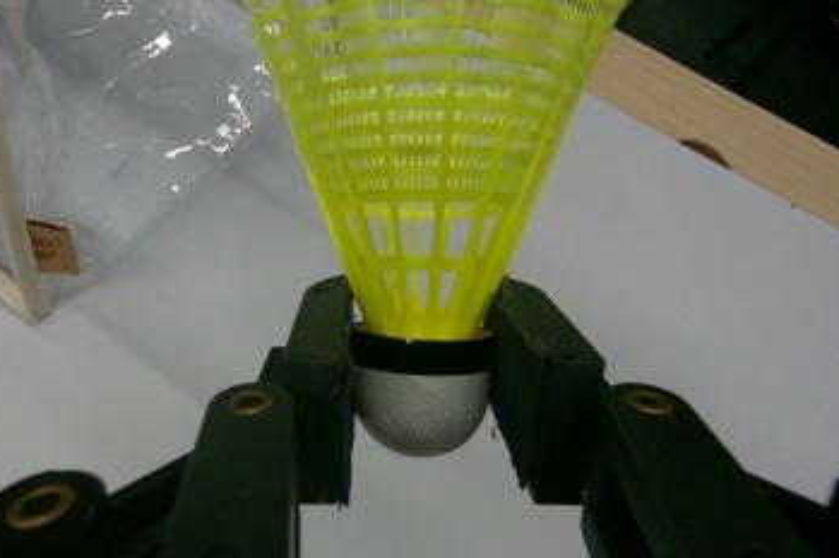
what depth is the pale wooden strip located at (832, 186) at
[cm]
35.5 centimeters
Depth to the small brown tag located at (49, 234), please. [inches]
9.3 inches
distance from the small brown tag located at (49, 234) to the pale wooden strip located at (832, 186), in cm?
47.9 centimeters
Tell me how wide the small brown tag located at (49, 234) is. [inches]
0.7 inches
